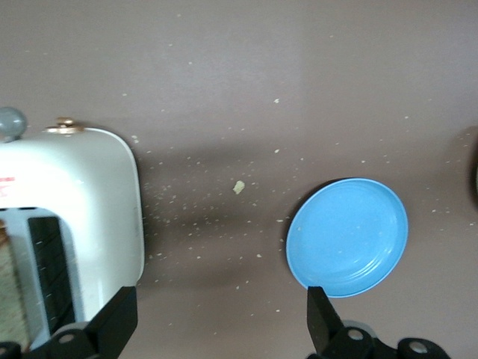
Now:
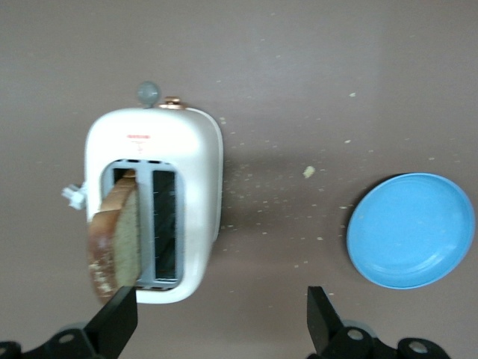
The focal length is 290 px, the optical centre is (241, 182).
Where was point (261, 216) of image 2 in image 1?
[192, 240]
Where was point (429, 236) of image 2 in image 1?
[368, 240]
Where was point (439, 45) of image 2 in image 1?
[359, 46]
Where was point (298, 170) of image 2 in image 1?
[227, 187]
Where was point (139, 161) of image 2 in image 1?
[6, 210]
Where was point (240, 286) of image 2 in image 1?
[178, 316]
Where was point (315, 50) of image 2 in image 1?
[231, 54]
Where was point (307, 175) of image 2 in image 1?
[237, 191]
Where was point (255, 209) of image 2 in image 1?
[184, 232]
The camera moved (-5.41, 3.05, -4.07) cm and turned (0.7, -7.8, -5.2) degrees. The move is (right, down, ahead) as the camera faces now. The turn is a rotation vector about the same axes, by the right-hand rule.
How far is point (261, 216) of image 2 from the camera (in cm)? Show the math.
In image 1: (192, 240)
Lens distortion: small
With the camera's turn undone = (192, 240) rotated by (-0.7, 7.8, 5.2) degrees = (227, 240)
Shift in x = 227 - 261 = -34 px
Pixels from centre = 227 - 241 = -14 px
Depth = (focal length × move right - pixels from centre × move ahead) / shift = (290 × (-5.41) - (-14) × (-4.07)) / (-34) = (-1568.9 - 56.98) / (-34) = -1625.88 / (-34) = 47.8 cm
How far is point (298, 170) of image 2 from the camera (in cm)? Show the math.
In image 1: (227, 187)
Lens distortion: small
With the camera's turn undone = (227, 187) rotated by (-0.7, 7.8, 5.2) degrees = (266, 191)
Shift in x = 266 - 298 = -32 px
Pixels from centre = 266 - 241 = 25 px
Depth = (focal length × move right - pixels from centre × move ahead) / shift = (290 × (-5.41) - 25 × (-4.07)) / (-32) = (-1568.9 - (-101.75)) / (-32) = -1467.15 / (-32) = 45.8 cm
